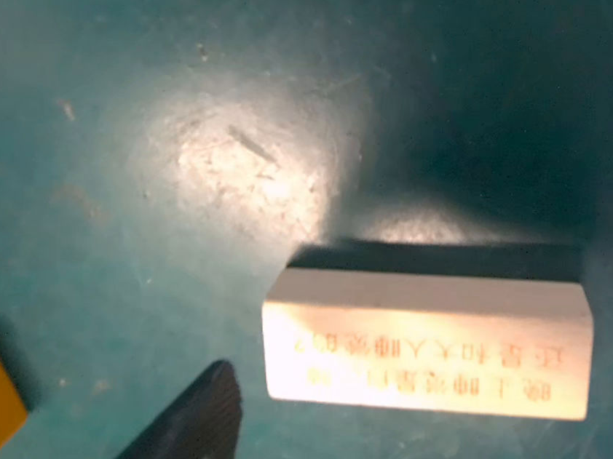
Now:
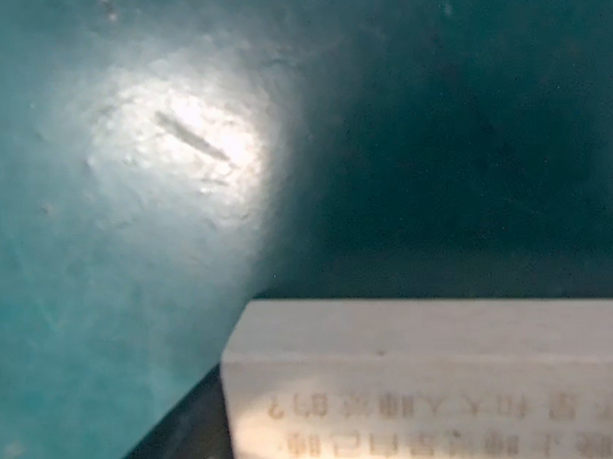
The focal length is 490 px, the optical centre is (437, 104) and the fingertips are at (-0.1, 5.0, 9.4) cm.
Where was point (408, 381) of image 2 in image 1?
[397, 329]
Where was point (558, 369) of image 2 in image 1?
[508, 325]
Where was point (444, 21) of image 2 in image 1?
[431, 65]
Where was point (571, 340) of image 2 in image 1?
[522, 306]
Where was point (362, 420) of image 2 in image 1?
[362, 358]
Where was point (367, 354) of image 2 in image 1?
[367, 306]
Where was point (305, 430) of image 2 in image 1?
[320, 363]
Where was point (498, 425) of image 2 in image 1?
[463, 368]
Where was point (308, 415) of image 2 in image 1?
[322, 351]
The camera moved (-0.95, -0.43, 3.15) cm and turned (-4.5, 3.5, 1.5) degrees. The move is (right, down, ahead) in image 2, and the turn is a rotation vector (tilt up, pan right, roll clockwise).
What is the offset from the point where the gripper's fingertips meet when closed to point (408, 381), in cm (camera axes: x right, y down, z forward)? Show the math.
Match in image 1: (397, 329)
Lens distortion: small
With the camera's turn undone = (397, 329) rotated by (4.5, -3.5, -1.5) degrees = (374, 287)
Shift in y = 287 - 381 = -94 px
Pixels from centre = 287 - 104 = 183 px
Depth = (focal length · move down - pixels from centre · move ahead) / shift = (490 · (-0.43) - 183 · 3.15) / (-94) = (-210.7 - 576.45) / (-94) = -787.15 / (-94) = 8.4 cm
Right of the camera ≈ -0.5 cm
Down from the camera ≈ 4.5 cm
From the fingertips = (right, down, depth) - fingertips = (-0.5, 4.5, 8.4) - (-0.1, 5.0, 9.4) = (-0.4, -0.5, -1.0) cm
Between the fingers? maybe
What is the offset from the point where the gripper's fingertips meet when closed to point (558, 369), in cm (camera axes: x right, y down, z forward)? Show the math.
Match in image 1: (508, 325)
Lens distortion: small
With the camera's turn undone = (508, 325) rotated by (4.5, -3.5, -1.5) degrees = (481, 277)
Shift in y = 277 - 369 = -92 px
Pixels from centre = 277 - 104 = 173 px
Depth = (focal length · move down - pixels from centre · move ahead) / shift = (490 · (-0.43) - 173 · 3.15) / (-92) = (-210.7 - 544.95) / (-92) = -755.65 / (-92) = 8.2 cm
Right of the camera ≈ 2.0 cm
Down from the camera ≈ 4.2 cm
From the fingertips = (right, down, depth) - fingertips = (2.0, 4.2, 8.2) - (-0.1, 5.0, 9.4) = (2.1, -0.8, -1.2) cm
Between the fingers? maybe
